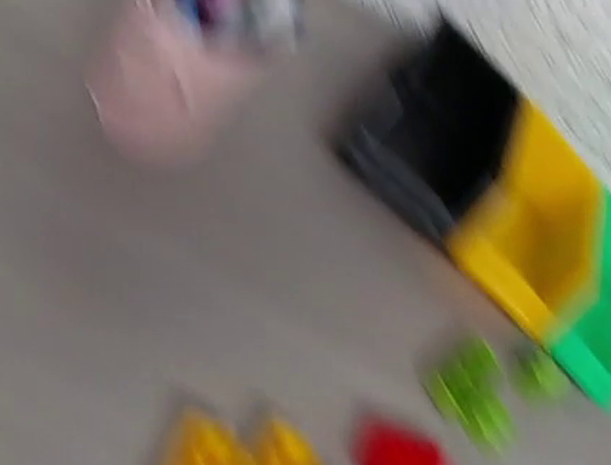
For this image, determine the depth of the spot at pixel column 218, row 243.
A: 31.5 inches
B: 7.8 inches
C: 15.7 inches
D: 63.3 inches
C
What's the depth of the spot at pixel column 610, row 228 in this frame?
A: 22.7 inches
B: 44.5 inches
A
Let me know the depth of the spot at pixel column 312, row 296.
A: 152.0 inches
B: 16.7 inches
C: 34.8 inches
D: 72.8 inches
B
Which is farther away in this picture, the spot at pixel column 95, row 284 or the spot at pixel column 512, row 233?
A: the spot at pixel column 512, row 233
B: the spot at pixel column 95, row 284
A
